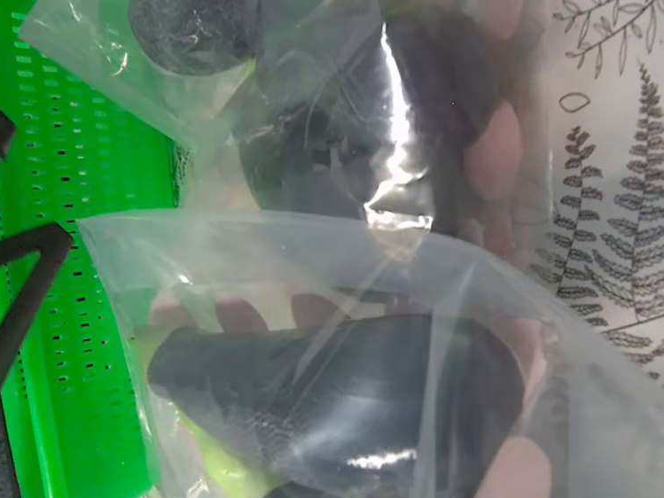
[request] Please tell me the depth of the point at (603, 124) as seen from the camera. Use inches.
[reply] The camera is separated from the point at (603, 124) by 5.5 inches.
[request] How far away from the viewer does the point at (69, 115) sit, in inches?
[reply] The distance from the camera to the point at (69, 115) is 14.7 inches.
[request] In this picture, how far from the camera is the point at (470, 119), in inches?
[reply] In this image, the depth of the point at (470, 119) is roughly 6.2 inches.
[request] Looking at this photo, what's the depth of the point at (638, 4), in inches?
[reply] The point at (638, 4) lies at roughly 5.1 inches from the camera.
[request] Estimate depth: the point at (131, 153). Use inches.
[reply] Measured from the camera, the point at (131, 153) is 15.8 inches away.
[request] Order the point at (630, 42) and the point at (398, 6) by distance to the camera: which is closest?
[reply] In this photo, of the point at (630, 42) and the point at (398, 6), the one closer to the camera is the point at (630, 42).
